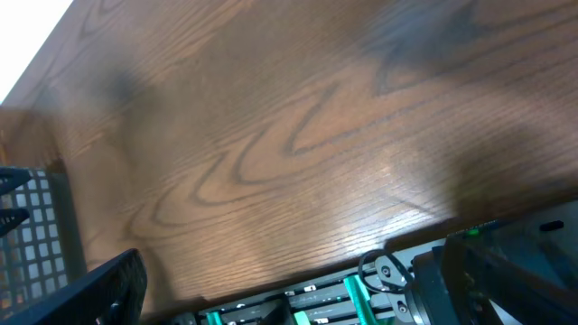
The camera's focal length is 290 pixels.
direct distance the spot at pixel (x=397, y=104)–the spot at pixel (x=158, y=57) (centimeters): 42.5
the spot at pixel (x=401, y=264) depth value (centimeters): 30.3
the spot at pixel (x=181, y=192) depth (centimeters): 49.7
